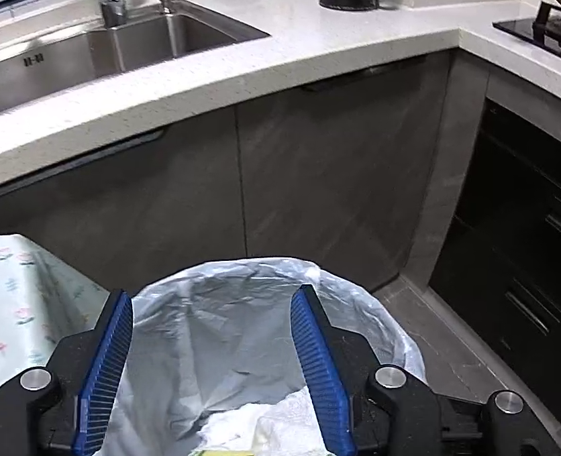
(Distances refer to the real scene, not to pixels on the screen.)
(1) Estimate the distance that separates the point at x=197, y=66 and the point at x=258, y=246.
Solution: It's about 35.2cm.
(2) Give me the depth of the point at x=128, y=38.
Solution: The depth is 80.0cm.
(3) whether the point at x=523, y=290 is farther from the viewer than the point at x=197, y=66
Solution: Yep.
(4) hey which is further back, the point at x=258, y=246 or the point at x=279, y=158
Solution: Farther: the point at x=258, y=246
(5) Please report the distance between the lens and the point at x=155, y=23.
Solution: The point at x=155, y=23 sits about 80.8cm away.
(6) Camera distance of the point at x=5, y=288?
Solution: Somewhere near 33.1cm.
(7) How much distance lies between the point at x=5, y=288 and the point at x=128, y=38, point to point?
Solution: 67.4cm or so.
